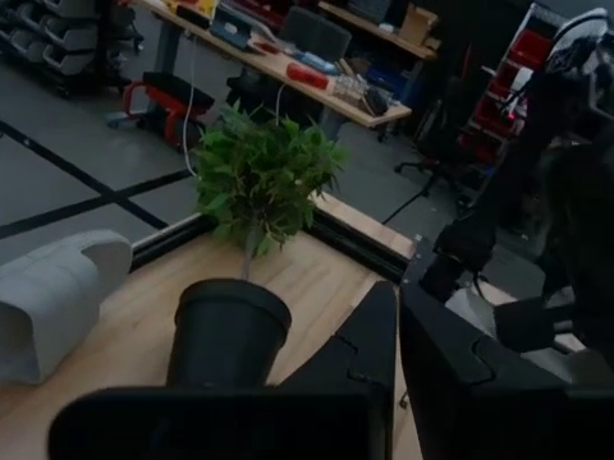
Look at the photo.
[request] Compute the distance along the gripper's forward axis from the finger tips to the small black plant pot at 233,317. A rough figure will do.
[reply] 241 mm
[request] Relative to my fingertips, how far to the side is the grey slide at 22,312? A rough figure will do.
[reply] 296 mm to the left
[request] Tell me the sideways offset of the small black plant pot relative to the end effector. A rough figure will do.
[reply] 129 mm to the left
[request] Vertical offset of the small black plant pot w.r.t. gripper axis, gripper frame. A rough figure will do.
[reply] 151 mm down
